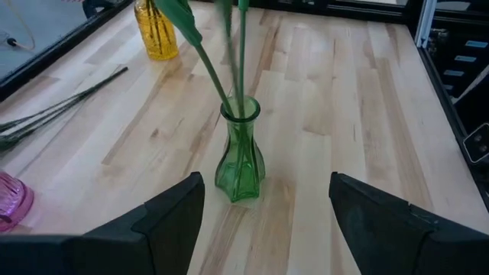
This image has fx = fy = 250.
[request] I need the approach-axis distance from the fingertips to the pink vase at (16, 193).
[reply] 5.6in.
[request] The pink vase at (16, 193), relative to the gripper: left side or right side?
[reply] The pink vase at (16, 193)? left.
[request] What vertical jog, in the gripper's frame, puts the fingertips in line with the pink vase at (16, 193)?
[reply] Shift 3.8in down.
